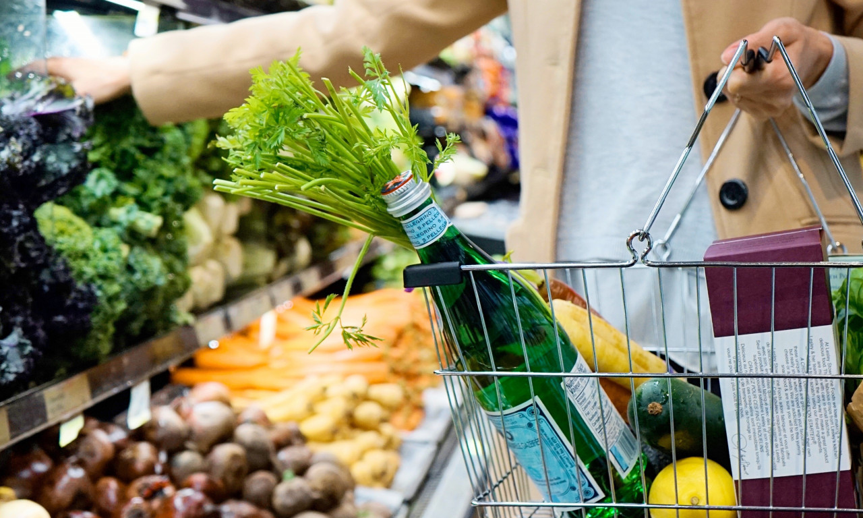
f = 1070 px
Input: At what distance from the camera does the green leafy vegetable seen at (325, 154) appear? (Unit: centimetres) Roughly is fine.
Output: 73
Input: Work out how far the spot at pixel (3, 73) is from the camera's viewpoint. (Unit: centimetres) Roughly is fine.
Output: 98
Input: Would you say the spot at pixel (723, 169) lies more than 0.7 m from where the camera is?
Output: yes
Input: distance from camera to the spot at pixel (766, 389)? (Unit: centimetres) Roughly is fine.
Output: 75
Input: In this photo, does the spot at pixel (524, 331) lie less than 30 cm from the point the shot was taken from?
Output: no
